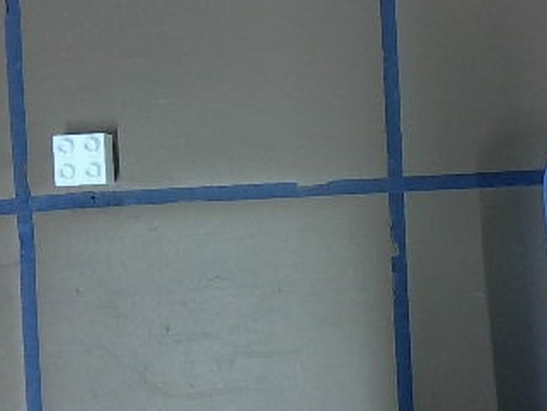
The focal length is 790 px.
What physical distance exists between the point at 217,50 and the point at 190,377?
213 mm

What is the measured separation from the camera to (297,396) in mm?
518

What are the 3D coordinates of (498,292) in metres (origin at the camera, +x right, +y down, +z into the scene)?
(0.146, 0.057, 0.503)

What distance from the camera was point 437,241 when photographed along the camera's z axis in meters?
0.506

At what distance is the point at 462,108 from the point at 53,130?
0.868 feet

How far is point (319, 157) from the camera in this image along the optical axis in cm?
51.1

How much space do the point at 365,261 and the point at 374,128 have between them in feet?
0.284

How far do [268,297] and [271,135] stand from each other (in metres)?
0.105

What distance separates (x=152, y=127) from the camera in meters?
0.519

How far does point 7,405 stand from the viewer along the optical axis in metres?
0.535

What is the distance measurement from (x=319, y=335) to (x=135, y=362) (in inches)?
4.74

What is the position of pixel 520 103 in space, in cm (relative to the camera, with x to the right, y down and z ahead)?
(16.0, -6.6, 49.8)

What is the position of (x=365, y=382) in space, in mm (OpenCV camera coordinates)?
(60, 115, 513)

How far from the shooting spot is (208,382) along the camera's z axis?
52.3 cm

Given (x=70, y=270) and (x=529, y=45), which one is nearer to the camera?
(x=529, y=45)

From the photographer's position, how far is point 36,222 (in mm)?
528

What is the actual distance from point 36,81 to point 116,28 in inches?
2.44

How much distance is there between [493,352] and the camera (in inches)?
19.89

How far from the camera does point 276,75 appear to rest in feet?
1.677
